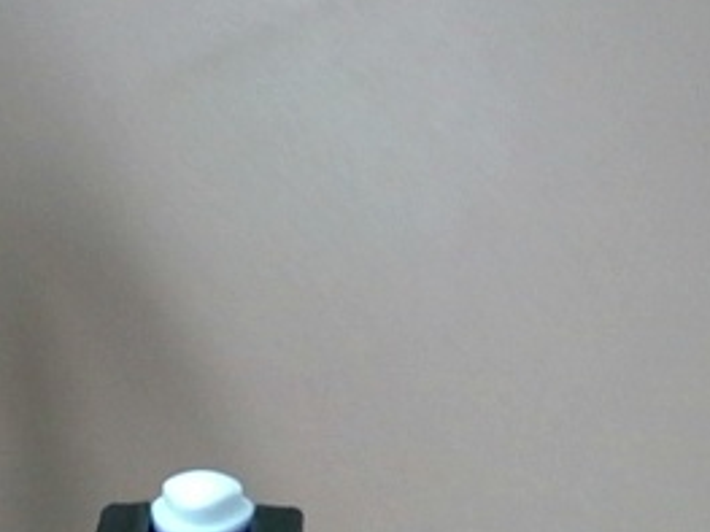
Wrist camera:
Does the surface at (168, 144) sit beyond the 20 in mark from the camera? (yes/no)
no
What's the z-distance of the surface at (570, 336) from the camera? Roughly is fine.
16 in
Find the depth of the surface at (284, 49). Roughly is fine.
14 in
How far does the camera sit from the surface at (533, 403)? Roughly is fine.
16 in
